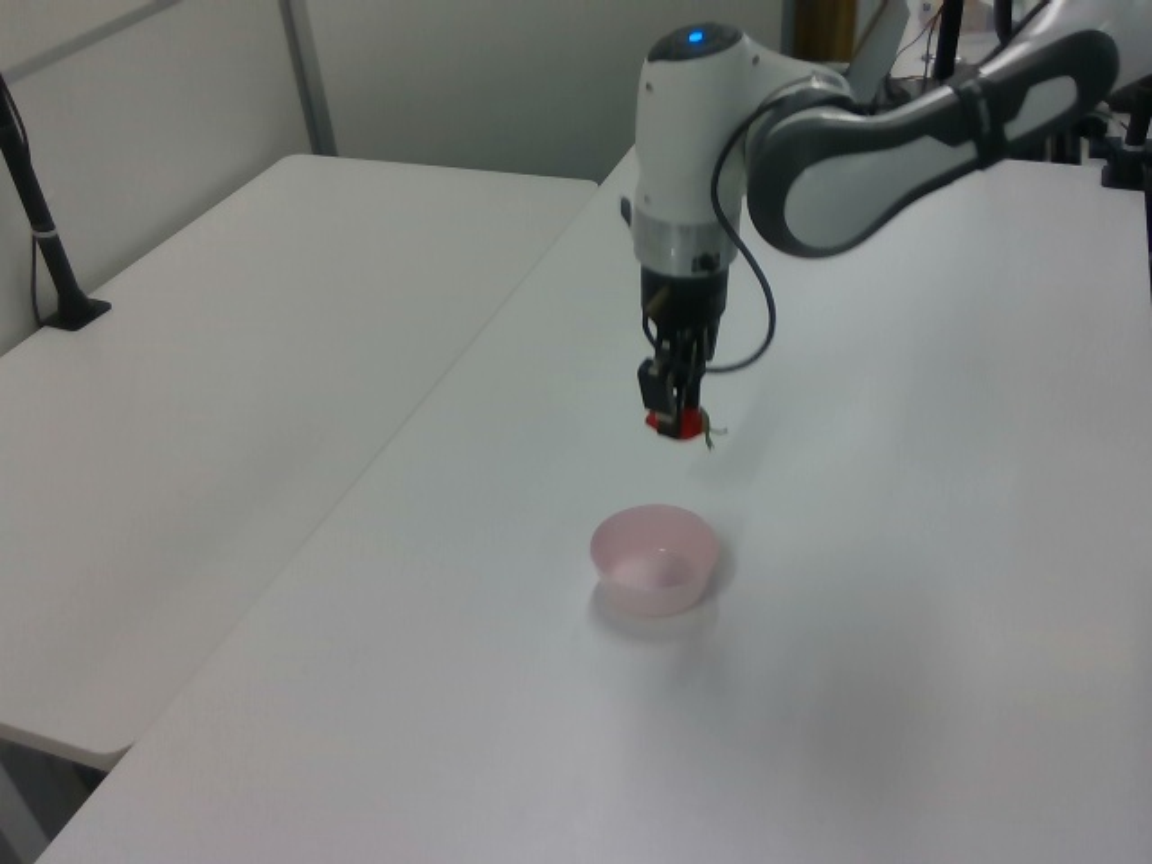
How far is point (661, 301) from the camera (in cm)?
91.3
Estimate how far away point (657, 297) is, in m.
0.913
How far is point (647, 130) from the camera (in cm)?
82.5
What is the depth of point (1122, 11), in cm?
73.1
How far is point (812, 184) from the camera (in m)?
0.742
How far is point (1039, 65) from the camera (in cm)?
72.4
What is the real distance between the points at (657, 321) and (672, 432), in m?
0.122
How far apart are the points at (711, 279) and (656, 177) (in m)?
0.104
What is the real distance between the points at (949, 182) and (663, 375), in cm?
27.5
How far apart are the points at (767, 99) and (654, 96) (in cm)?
8.7
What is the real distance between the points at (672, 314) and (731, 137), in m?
0.159
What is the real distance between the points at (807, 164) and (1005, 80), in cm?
13.9
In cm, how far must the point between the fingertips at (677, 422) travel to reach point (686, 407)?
2.1
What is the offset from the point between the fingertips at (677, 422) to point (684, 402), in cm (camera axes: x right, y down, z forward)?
0.8, -1.9, 1.0
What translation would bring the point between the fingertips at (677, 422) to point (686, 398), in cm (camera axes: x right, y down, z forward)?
0.9, -2.2, 0.6
